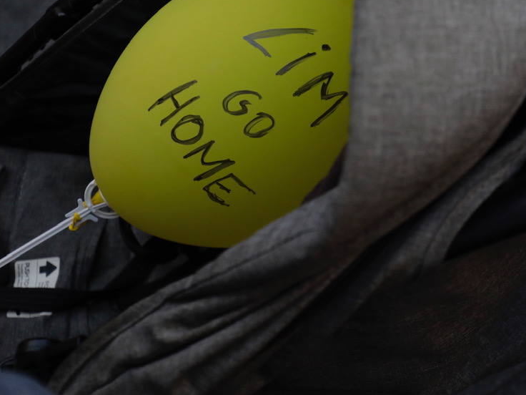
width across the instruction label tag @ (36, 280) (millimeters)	36
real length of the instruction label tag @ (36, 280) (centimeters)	5.4
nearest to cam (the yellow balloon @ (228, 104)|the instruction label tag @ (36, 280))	yellow balloon
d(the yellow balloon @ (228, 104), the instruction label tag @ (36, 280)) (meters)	0.278
